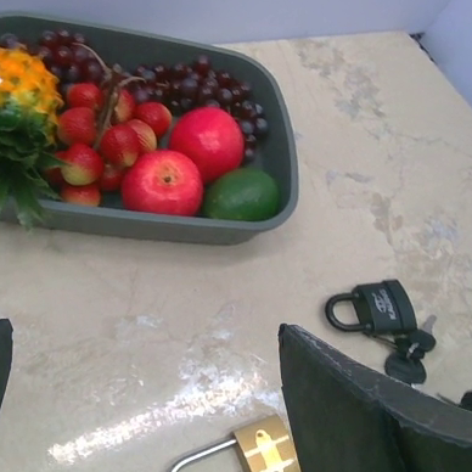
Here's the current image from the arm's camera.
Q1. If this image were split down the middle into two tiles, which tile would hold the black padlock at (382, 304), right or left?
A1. right

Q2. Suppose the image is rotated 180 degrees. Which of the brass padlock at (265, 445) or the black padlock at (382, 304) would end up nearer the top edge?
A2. the brass padlock

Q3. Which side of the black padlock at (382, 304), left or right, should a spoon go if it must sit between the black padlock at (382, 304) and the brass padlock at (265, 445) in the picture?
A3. left

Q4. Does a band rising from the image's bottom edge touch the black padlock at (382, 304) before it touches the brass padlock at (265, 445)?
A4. no

